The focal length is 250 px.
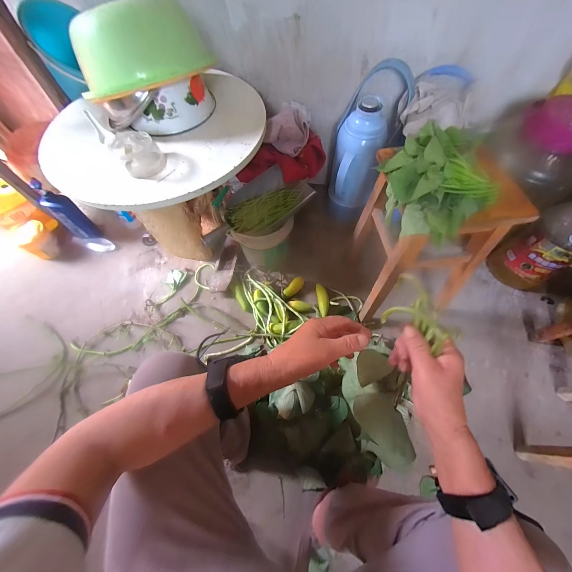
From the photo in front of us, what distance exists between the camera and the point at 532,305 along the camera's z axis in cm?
82.9

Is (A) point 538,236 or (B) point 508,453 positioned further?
(A) point 538,236

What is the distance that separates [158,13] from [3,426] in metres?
1.192

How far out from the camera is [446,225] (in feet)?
1.415

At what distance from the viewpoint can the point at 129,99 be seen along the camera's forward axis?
1.952ft

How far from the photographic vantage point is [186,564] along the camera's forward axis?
11.96 inches

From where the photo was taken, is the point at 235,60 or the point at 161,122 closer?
the point at 161,122

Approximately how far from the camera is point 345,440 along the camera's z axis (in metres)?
0.610

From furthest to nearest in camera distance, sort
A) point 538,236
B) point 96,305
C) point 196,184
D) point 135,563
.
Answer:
point 96,305 → point 538,236 → point 196,184 → point 135,563

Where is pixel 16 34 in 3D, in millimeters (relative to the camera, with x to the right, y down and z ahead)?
(-679, -633, 626)

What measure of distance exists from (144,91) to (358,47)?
586 millimetres

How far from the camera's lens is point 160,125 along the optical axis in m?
0.627

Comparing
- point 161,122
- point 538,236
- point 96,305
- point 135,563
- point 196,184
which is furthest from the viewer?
point 96,305

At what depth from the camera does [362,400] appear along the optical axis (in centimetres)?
38.3

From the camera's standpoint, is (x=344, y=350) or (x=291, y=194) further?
(x=291, y=194)

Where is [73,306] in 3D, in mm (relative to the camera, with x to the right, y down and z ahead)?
(-755, 73, 882)

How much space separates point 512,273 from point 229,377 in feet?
3.258

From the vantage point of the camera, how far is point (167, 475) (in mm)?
306

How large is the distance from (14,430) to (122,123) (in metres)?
0.979

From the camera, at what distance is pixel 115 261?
3.158ft

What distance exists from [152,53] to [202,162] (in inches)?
9.72

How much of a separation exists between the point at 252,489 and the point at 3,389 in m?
0.842

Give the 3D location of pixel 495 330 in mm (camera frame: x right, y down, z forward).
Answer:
(669, 142, 792)
